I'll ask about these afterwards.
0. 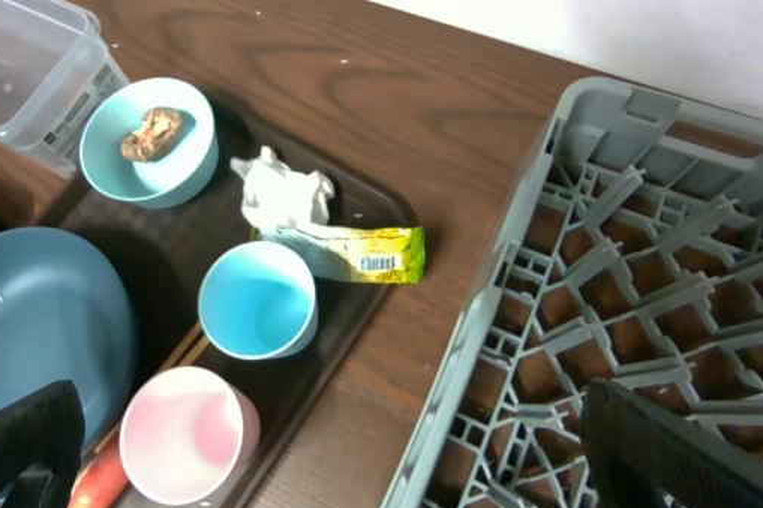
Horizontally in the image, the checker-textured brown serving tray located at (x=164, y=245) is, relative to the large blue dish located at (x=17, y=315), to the right.
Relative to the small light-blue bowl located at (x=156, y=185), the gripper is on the right.
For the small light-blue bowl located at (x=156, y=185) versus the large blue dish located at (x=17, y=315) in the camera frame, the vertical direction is up.
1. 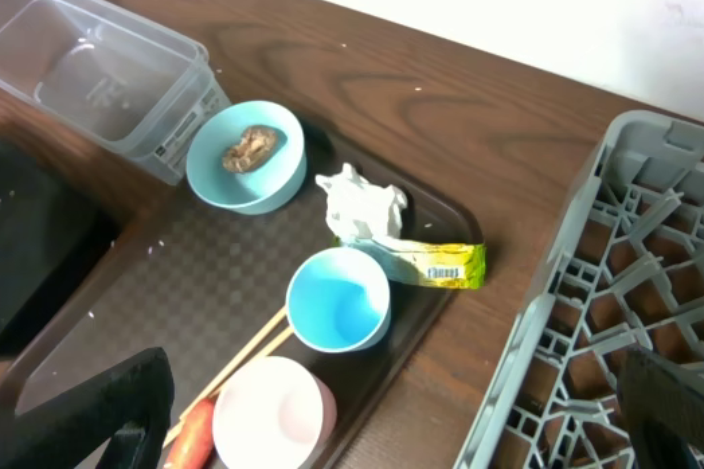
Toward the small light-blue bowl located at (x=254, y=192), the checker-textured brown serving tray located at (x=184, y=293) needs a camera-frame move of 0.059 m right, 0.101 m up and 0.032 m forward.
